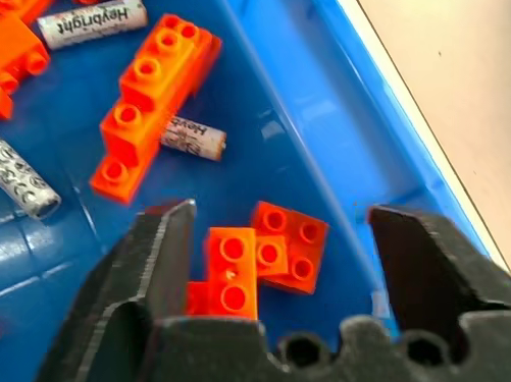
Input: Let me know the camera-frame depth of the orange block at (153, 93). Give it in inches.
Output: 6.2 inches.
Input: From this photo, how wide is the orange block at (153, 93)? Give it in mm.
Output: 23 millimeters.
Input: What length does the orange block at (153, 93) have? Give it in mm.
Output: 83 millimeters.
